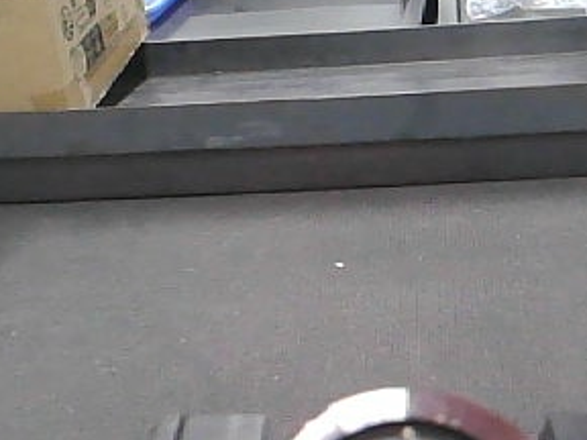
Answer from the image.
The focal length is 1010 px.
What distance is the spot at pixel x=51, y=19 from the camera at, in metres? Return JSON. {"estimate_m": 0.797}
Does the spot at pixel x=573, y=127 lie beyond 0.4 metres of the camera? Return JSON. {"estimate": true}
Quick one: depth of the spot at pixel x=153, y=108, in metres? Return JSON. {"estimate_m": 0.769}
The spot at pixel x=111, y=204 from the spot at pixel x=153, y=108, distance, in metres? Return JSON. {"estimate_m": 0.089}
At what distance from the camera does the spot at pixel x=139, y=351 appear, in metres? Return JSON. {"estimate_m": 0.626}
